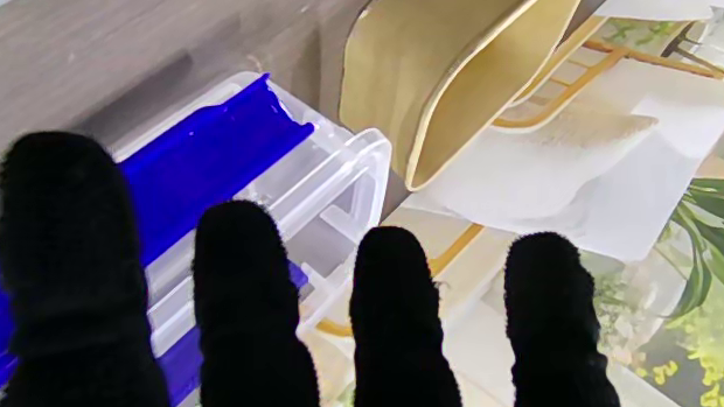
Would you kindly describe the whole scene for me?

Several dark, fuzzy-looking fingers reach up from the bottom edge over a greyish surface. Beyond them are a clear plastic container with vivid blue parts and a tan, bowl-like object. On the right is what looks like a picture with white shapes, tan frames and green leaves.

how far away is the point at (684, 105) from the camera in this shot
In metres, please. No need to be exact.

0.70 m, roughly.

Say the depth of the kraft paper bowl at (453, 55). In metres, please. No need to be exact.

0.30 m.

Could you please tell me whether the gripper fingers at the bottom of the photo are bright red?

No, they are black.

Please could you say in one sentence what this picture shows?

It shows a wrist or gripper camera's view past dark fingers towards a clear and blue plastic container, a tan bowl-like object and a pale area with greenery.

